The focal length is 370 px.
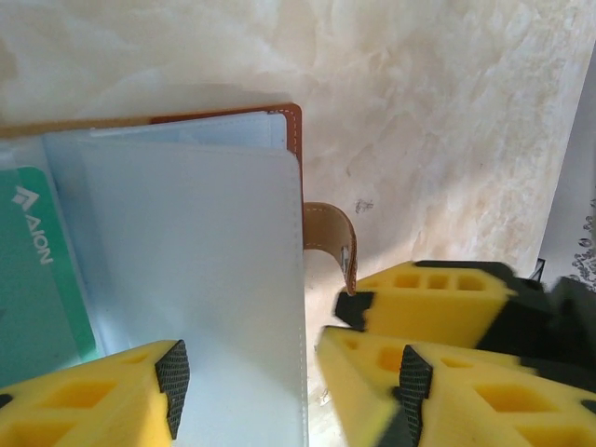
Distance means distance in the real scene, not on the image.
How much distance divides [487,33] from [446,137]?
0.238 ft

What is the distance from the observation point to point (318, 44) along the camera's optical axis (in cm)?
13.8

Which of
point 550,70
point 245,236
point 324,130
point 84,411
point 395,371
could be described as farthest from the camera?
point 550,70

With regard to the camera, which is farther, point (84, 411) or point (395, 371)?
point (395, 371)

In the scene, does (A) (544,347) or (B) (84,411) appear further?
(A) (544,347)

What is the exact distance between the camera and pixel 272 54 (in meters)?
0.13

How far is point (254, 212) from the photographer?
0.272ft

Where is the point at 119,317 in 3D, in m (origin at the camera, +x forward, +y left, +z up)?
(0.102, 0.048, -0.025)

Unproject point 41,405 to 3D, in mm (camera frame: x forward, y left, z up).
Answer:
(63, 43, -31)

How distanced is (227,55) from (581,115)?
540 millimetres

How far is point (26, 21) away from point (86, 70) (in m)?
0.01

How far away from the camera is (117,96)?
0.316 feet

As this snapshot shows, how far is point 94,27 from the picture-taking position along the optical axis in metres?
0.09

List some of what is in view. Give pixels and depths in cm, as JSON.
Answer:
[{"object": "teal credit card", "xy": [33, 279], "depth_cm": 8.4}, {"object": "blue-grey sleeve page", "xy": [205, 279], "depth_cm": 9.0}]

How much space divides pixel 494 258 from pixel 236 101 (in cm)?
34.8

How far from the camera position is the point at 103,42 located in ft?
0.30

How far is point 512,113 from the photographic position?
0.30 meters

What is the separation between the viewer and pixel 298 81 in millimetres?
137
